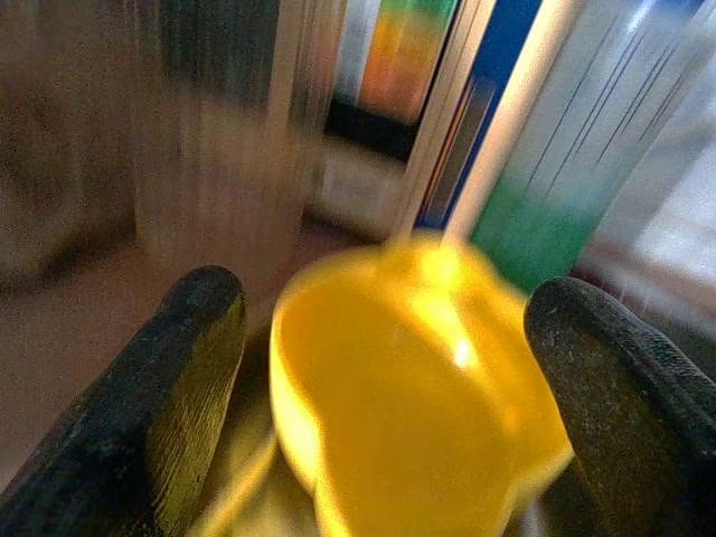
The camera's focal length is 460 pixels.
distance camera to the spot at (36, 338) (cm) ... 18.3
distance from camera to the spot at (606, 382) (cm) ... 7.4
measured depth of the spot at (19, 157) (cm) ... 16.6
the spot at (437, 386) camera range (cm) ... 18.4
